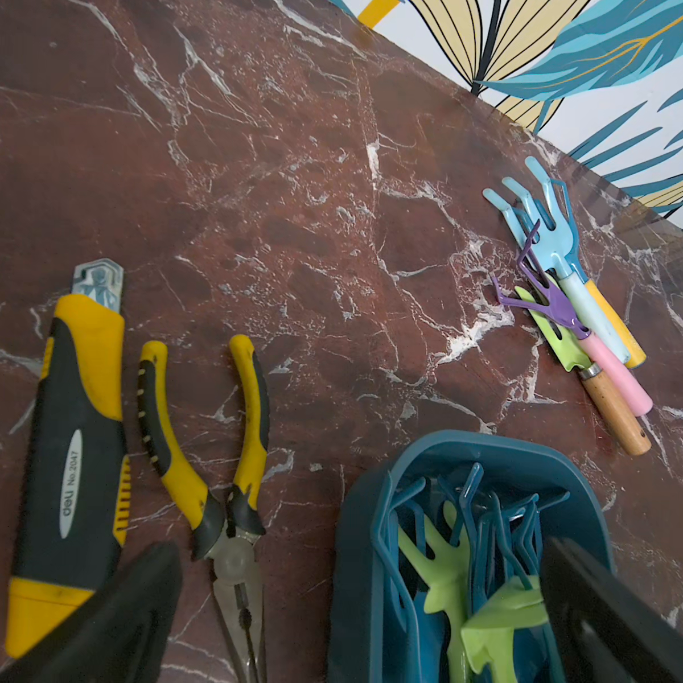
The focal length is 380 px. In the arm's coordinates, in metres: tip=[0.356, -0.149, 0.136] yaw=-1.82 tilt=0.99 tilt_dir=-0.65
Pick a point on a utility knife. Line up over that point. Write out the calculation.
Utility knife: pixel (74, 450)
Where the gripper would land: (239, 538)
Error right in the image ~ -0.073 m
Error up in the image ~ 0.032 m
Image right, in the arm's axes = (cos(yaw), sin(yaw)) = (cos(-1.82), sin(-1.82)) = (-0.247, -0.969)
Image up, in the arm's axes = (-sin(yaw), cos(yaw)) = (0.969, -0.247)
Move = error right * image right + error up * image up = -0.073 * (-0.247, -0.969) + 0.032 * (0.969, -0.247) = (0.049, 0.063) m
New position = tip + move = (0.356, -0.149) + (0.049, 0.063) = (0.405, -0.086) m
Length of the move = sqrt(0.049**2 + 0.063**2) = 0.080 m
Already lined up (within 0.02 m)? 0.080 >= 0.02, so no
